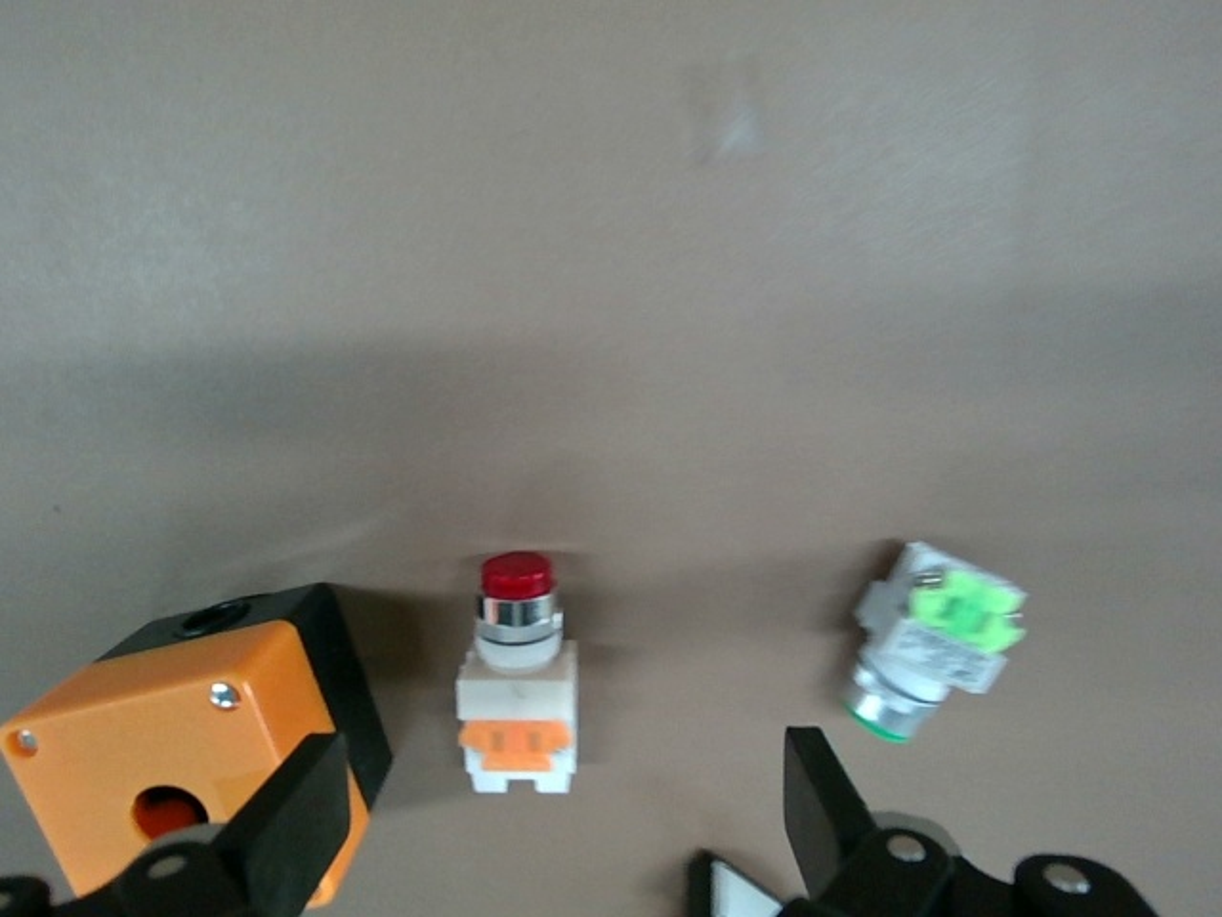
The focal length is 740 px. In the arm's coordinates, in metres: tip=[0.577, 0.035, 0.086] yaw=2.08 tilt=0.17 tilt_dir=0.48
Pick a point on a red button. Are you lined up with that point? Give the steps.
Red button: pixel (516, 577)
Where the gripper would land: (587, 577)
Gap right in the image ≈ -0.021 m
Gap up in the image ≈ 0.009 m
Image right, in the arm's axes = (cos(yaw), sin(yaw)) = (cos(2.08), sin(2.08)) = (-0.487, 0.873)
Image up, in the arm's axes = (-sin(yaw), cos(yaw)) = (-0.873, -0.487)
Move = gap right × image right + gap up × image up = -0.021 × (-0.487, 0.873) + 0.009 × (-0.873, -0.487) = (0.002, -0.023) m
New position = tip + move = (0.577, 0.035) + (0.002, -0.023) = (0.579, 0.012) m
Length of the move = √(0.002² + (-0.023)²) = 0.023 m
Lined up (within 0.02 m)? 0.023 ≥ 0.02, so no
